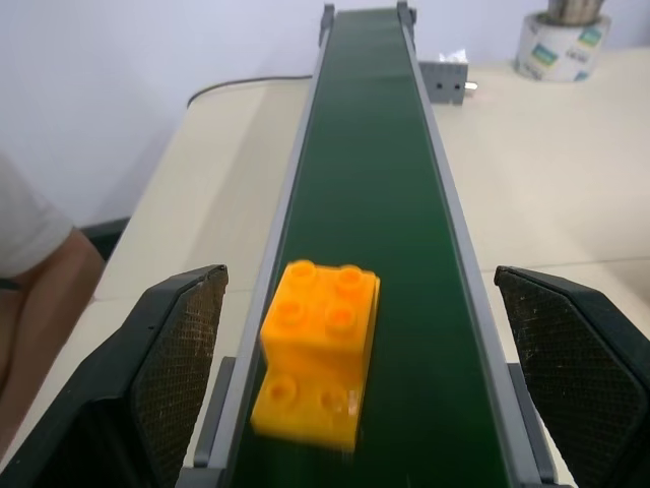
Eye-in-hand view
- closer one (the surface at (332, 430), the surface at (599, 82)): the surface at (332, 430)
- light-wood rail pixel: no light-wood rail in this image
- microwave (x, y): no microwave visible
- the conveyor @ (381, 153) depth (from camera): 22.9 cm
